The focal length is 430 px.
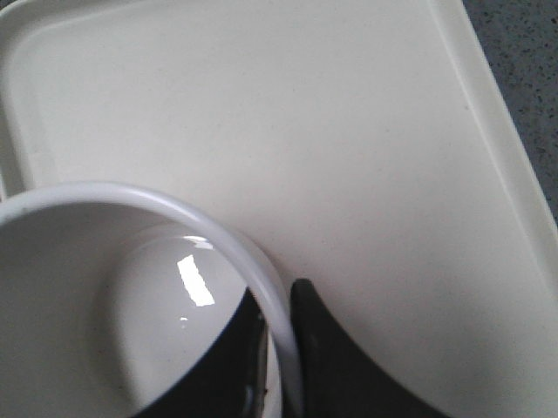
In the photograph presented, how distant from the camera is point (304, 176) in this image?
19.6 cm

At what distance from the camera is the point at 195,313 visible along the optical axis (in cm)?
17.6

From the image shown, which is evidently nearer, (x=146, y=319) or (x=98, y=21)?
(x=146, y=319)

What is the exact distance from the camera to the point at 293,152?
0.197 meters

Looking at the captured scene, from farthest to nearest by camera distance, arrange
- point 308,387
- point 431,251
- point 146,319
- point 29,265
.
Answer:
point 431,251 → point 146,319 → point 29,265 → point 308,387

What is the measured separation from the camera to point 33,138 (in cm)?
18.9

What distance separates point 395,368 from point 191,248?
101 mm

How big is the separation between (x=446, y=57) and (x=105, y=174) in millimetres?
168

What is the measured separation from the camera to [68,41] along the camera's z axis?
197 millimetres

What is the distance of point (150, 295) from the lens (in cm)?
17.5

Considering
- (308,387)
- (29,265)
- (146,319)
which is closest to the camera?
(308,387)

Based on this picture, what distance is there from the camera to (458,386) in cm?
18.6

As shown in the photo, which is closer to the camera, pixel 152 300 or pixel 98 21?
pixel 152 300

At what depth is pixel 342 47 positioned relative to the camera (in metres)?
0.206

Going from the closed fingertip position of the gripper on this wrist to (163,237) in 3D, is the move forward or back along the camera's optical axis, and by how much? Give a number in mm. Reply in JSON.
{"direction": "forward", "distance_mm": 58}

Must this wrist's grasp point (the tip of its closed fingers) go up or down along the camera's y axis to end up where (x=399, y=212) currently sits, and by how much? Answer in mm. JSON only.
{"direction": "up", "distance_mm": 26}

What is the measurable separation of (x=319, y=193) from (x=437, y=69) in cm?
8.3

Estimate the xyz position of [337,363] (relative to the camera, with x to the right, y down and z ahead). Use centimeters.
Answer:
(1.1, 2.9, 7.5)

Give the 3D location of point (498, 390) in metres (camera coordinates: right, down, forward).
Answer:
(0.096, 0.083, 0.187)

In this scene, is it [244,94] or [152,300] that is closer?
[152,300]

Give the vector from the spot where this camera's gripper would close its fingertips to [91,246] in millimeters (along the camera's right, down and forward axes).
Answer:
(-65, -16, 27)

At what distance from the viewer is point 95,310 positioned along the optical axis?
0.551 feet

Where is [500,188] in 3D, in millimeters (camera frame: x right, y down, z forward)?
(104, -5, 200)

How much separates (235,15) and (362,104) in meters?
0.073

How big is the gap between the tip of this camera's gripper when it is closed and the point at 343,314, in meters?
0.078

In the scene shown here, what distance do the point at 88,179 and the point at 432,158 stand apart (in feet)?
0.511

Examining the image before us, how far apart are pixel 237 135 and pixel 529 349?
0.161 meters
